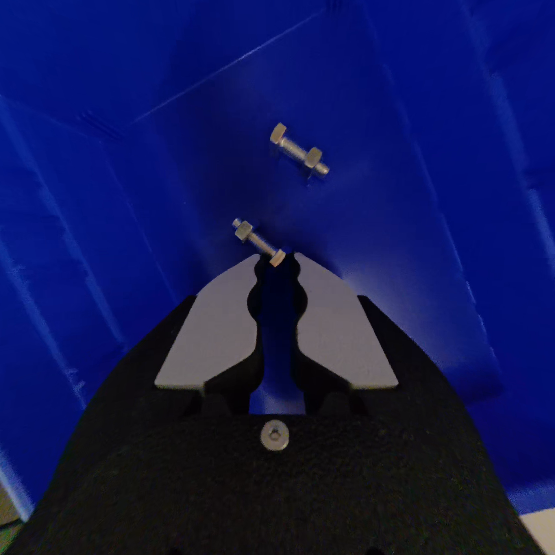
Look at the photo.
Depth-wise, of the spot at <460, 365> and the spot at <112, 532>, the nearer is the spot at <112, 532>.
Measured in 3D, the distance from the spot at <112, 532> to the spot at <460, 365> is 19 cm.
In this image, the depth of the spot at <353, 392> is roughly 6 cm.
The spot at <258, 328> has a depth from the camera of 8 cm.
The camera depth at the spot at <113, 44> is 11 cm.
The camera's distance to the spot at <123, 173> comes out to 16 cm.
